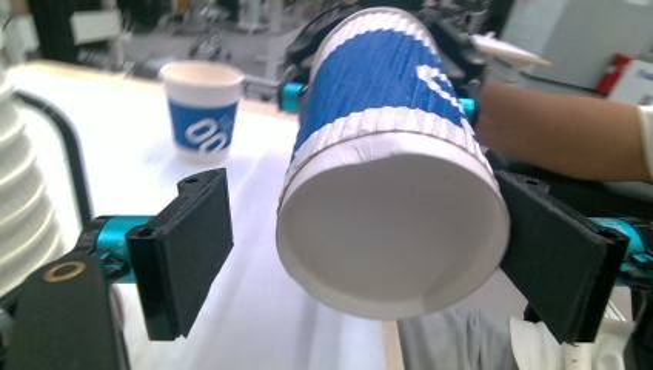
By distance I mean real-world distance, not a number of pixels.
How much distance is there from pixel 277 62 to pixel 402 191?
2.862m

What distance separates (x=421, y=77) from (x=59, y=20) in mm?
1443

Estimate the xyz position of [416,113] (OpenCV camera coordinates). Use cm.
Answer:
(2.4, -1.9, 9.1)

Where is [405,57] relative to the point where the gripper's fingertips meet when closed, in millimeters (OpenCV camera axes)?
(19, -53, 6)

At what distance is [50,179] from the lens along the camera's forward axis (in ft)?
0.976

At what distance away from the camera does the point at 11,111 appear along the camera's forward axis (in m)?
0.121

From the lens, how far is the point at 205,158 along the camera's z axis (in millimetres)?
358

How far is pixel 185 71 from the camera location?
359 millimetres

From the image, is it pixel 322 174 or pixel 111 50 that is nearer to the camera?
pixel 322 174

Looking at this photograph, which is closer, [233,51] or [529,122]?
[529,122]

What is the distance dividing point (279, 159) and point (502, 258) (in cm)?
33.6

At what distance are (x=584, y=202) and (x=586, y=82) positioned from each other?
5.069 meters

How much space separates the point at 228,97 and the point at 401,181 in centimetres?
28.7

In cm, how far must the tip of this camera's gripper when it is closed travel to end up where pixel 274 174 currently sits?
26.9

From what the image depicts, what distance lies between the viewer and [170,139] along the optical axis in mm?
398

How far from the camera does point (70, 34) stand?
114.1 cm

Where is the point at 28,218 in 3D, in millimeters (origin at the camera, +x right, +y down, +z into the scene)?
(-121, 14, 134)

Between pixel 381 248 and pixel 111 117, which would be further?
pixel 111 117

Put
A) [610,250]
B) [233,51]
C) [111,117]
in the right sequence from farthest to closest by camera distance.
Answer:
[233,51], [111,117], [610,250]

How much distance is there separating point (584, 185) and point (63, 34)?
149.0 cm

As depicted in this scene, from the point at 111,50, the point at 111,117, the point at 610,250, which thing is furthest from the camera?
the point at 111,50

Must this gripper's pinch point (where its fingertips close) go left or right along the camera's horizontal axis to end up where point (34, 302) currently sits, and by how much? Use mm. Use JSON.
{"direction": "left", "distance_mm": 57}

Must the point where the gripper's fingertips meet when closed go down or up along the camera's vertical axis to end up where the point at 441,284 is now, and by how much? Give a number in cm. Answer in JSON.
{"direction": "down", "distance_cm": 2.2}

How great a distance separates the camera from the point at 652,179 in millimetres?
326

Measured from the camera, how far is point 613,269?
6.5cm

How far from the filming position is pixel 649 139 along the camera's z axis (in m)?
0.308

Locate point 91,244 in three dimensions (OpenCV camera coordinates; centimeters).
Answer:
(-5.3, 1.3, 7.5)
